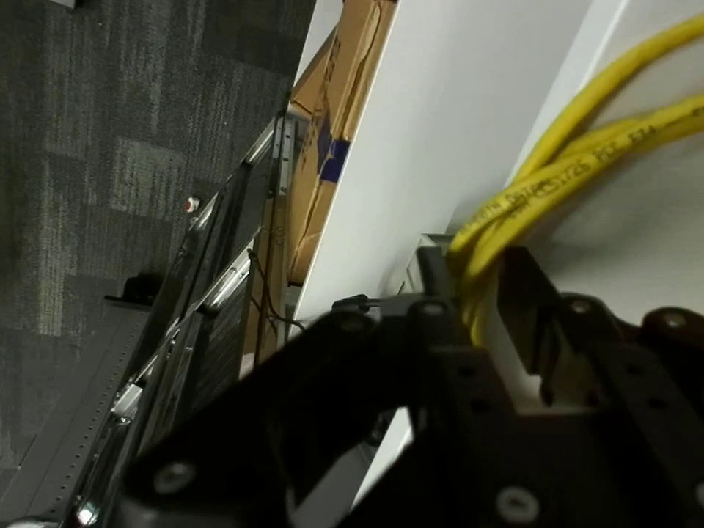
How far is the spot at pixel (193, 56) from me, looking through this camera?
Answer:
~1.40 m
What depth does the camera see the spot at pixel (17, 177) at?
Answer:
~1.53 m
Nearer to camera: the spot at pixel (53, 188), or the spot at pixel (475, 375)?
Answer:
the spot at pixel (475, 375)
Checking: how far is the spot at pixel (23, 249) from the spot at pixel (127, 154)?
Answer:
~0.44 m
How far do you reckon the spot at pixel (17, 177) is from the spot at pixel (475, 375)?
Answer:
~1.72 m
